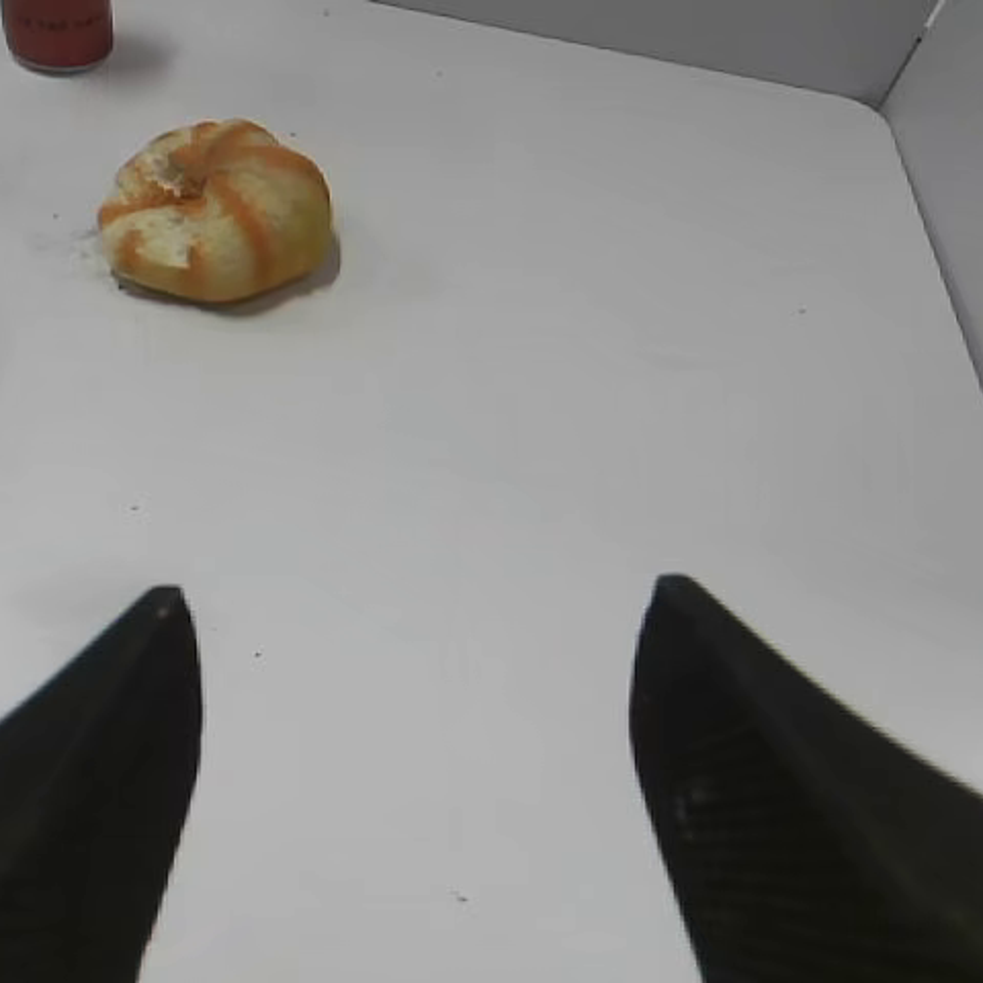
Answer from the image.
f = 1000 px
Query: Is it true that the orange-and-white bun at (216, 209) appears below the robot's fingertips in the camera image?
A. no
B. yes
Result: A
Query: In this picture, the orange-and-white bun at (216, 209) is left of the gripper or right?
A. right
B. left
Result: B
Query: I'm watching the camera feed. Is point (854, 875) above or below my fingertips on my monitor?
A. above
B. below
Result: B
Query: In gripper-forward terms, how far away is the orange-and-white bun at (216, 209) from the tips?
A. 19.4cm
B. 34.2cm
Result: B
